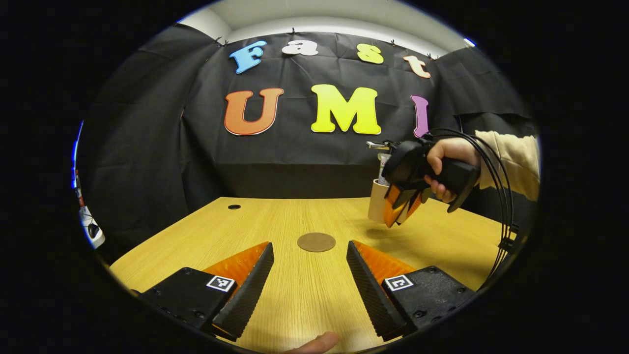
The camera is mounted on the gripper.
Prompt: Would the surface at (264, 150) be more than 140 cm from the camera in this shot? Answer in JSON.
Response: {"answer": false}

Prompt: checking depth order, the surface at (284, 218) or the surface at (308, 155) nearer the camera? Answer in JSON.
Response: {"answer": "surface at (284, 218)"}

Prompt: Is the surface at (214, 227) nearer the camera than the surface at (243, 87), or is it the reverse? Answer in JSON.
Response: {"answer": "surface at (214, 227)"}

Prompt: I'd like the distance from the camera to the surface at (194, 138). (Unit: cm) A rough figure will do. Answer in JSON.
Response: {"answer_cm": 54}

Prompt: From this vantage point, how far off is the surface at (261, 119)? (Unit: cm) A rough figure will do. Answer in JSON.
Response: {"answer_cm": 63}

